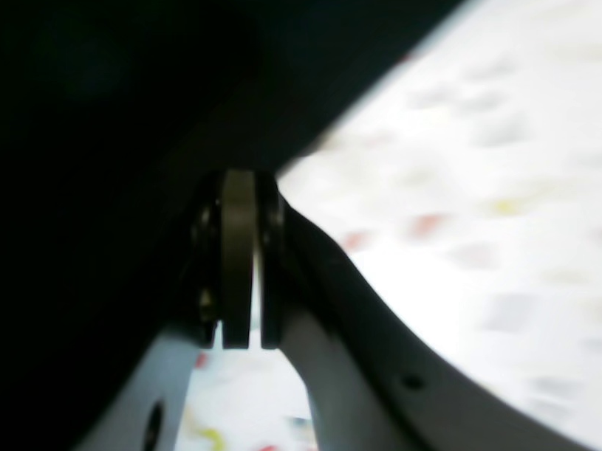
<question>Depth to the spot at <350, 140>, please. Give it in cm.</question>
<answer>13.6 cm.</answer>
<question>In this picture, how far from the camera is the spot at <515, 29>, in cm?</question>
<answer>13.2 cm.</answer>
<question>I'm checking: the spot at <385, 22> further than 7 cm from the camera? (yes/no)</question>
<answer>Yes.</answer>
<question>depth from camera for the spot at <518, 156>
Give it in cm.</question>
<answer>13.5 cm.</answer>
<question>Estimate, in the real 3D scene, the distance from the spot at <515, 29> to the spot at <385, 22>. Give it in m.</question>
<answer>0.038 m.</answer>
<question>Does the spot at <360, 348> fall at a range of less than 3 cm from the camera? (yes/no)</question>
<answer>No.</answer>
